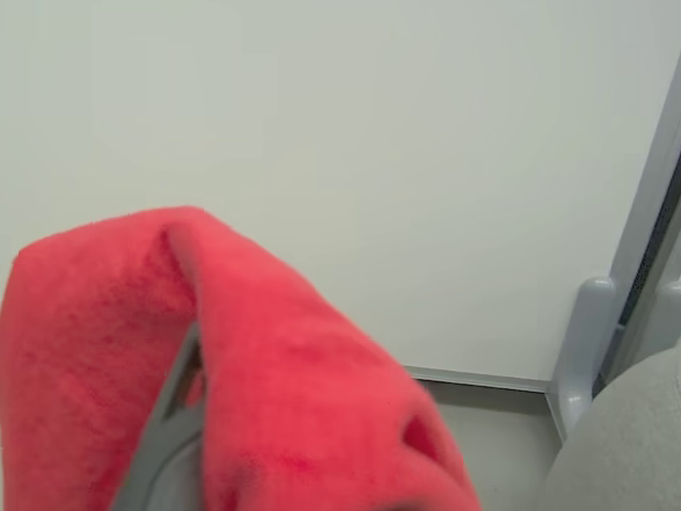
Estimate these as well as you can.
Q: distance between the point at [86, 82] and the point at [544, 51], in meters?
Looks like 0.494 m.

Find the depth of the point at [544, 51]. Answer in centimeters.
Looks like 60.2 cm.

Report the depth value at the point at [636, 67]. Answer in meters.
0.604 m or so.

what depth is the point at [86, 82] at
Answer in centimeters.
I'd estimate 64.6 cm.

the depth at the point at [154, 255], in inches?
Depth: 3.7 in.

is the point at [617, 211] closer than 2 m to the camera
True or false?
true

